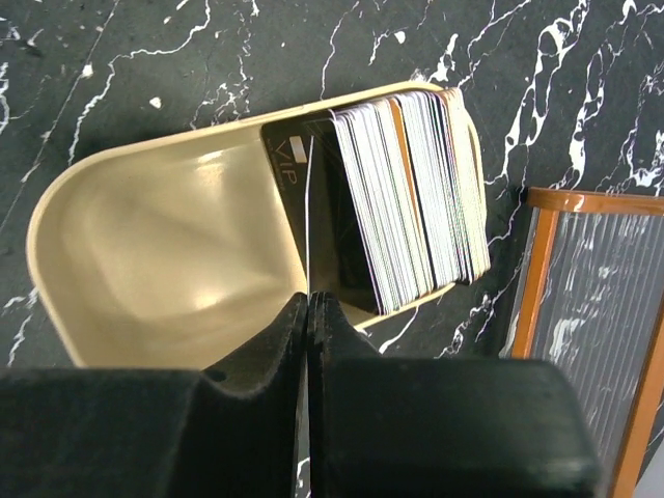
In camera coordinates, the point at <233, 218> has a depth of 19.5 centimeters.
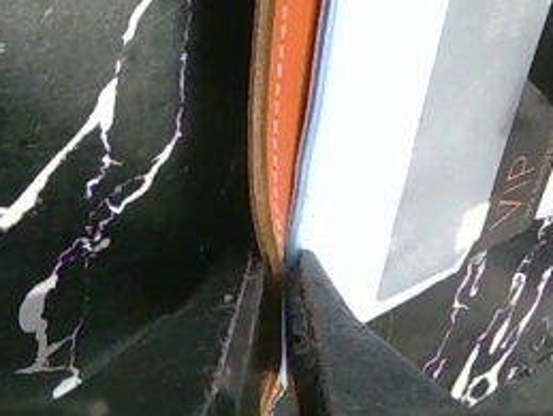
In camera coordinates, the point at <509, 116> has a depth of 16.7 centimeters.
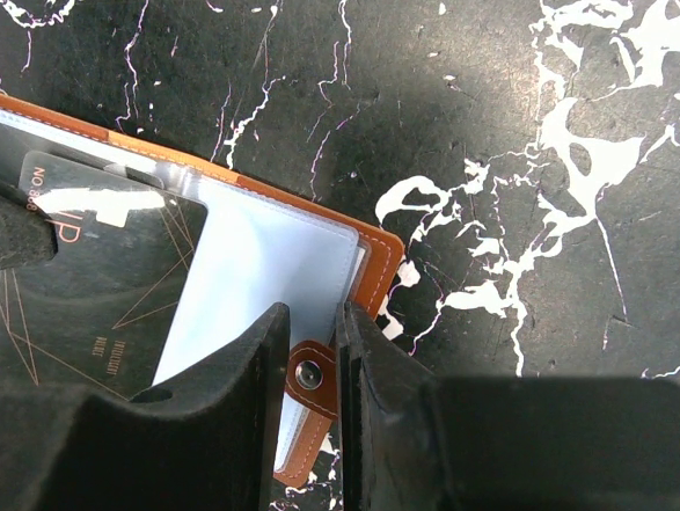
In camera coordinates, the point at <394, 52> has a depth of 12.9 centimeters.
